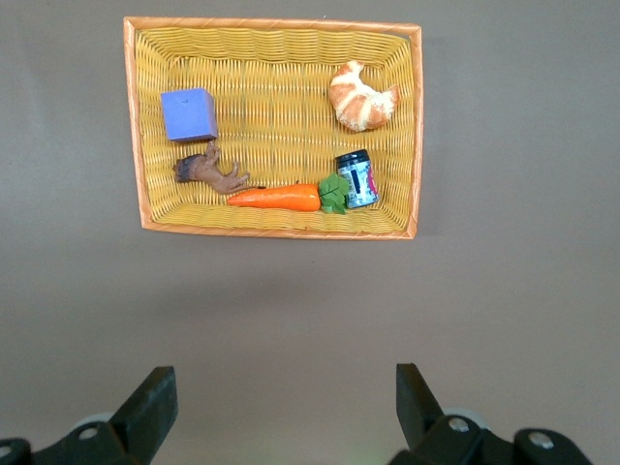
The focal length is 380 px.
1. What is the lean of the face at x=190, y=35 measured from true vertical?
22°.
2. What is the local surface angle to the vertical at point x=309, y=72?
90°.
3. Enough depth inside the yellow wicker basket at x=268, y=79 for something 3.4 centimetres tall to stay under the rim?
Yep.
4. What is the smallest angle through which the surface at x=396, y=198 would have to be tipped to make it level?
62°.
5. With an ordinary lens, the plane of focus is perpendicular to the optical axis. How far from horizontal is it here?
9°.
